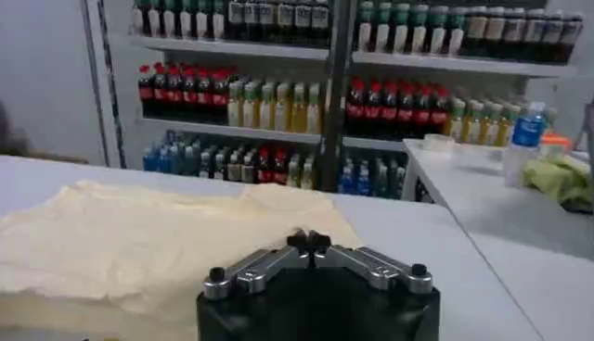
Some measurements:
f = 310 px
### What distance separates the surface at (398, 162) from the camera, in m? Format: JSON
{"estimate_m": 1.477}

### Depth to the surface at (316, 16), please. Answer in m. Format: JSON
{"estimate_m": 1.270}

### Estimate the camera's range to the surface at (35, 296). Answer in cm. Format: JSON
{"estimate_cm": 34.8}

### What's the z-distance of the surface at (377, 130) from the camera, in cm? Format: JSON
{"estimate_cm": 136.4}

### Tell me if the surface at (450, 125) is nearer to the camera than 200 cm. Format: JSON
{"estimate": true}

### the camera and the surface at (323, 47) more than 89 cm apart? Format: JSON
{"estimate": true}

